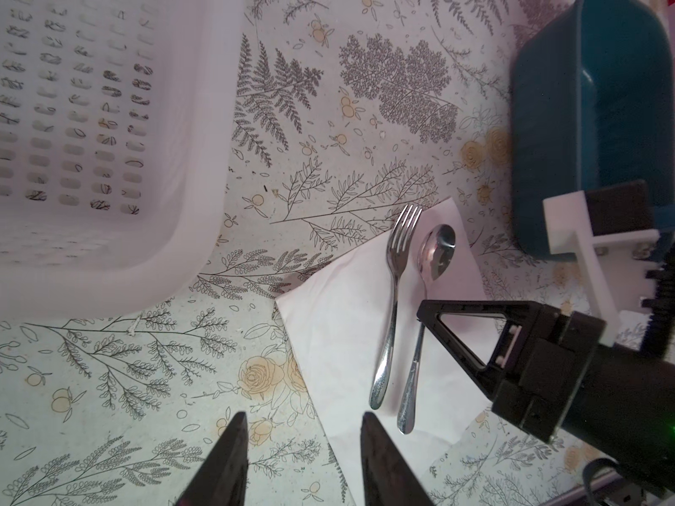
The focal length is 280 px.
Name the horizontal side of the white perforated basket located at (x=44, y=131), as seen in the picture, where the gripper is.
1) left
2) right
2

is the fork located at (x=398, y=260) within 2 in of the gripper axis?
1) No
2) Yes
1

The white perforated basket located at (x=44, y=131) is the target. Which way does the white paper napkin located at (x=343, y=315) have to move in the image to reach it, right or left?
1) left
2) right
1

